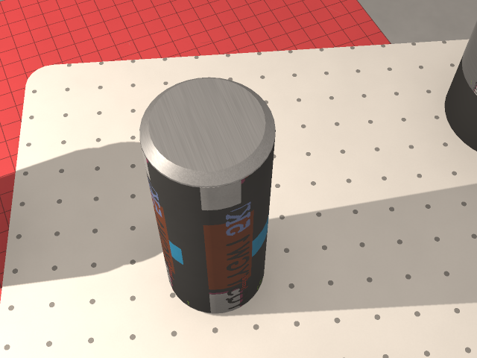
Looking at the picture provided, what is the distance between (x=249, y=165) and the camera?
0.246 metres

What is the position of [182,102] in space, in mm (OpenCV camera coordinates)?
(-22, -30, 259)

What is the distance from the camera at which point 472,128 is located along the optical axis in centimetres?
40.2

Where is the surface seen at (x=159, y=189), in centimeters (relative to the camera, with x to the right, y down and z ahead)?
(-3.1, 0.4, 26.0)

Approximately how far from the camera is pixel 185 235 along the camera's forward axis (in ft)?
0.918

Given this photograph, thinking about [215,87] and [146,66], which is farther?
[146,66]

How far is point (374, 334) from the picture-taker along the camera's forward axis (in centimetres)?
34.7

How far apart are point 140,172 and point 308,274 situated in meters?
0.120

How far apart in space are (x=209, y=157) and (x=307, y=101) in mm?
201

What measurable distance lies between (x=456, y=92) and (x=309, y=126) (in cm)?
9.2

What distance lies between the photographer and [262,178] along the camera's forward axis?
25.9cm

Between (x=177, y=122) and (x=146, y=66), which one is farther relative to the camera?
(x=146, y=66)

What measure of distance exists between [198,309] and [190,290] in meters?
0.022

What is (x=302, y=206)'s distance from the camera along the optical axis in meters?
0.389

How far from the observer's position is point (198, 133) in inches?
9.89

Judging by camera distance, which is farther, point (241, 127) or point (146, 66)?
point (146, 66)

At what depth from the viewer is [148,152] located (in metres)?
0.250
